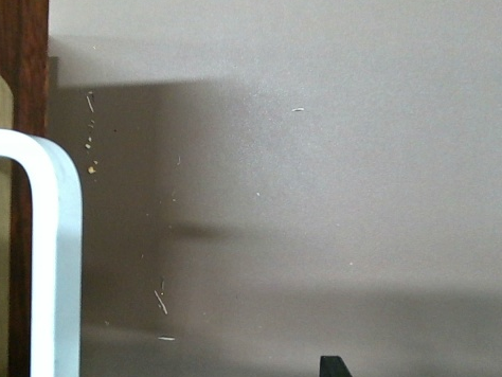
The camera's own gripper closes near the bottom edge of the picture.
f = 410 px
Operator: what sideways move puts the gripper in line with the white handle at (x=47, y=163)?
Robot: 3.7 cm left
